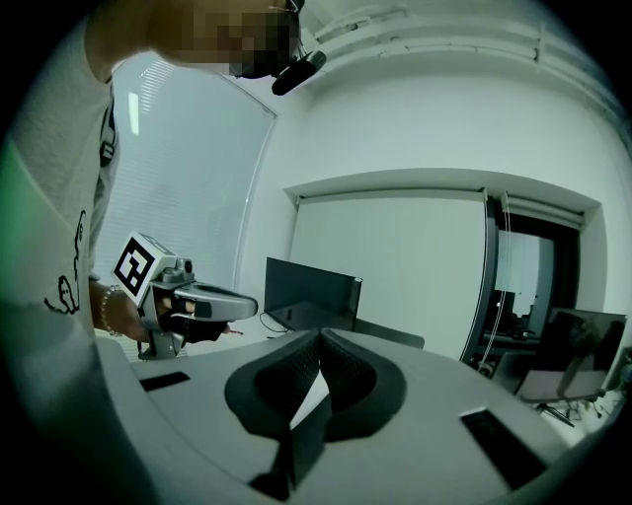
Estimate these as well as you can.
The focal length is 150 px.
The camera sees pixel [277, 141] at a depth of 1135 millimeters.
From where the picture was taken, pixel [193, 314] is about 139 millimeters away.
In this image, pixel [305, 133] is behind pixel [452, 215] by roughly 558 millimeters.
The range from the camera to pixel [261, 156] is 1040 millimeters.
Weighing pixel [394, 223] against pixel [228, 300] for camera distance, the nearer is pixel [228, 300].
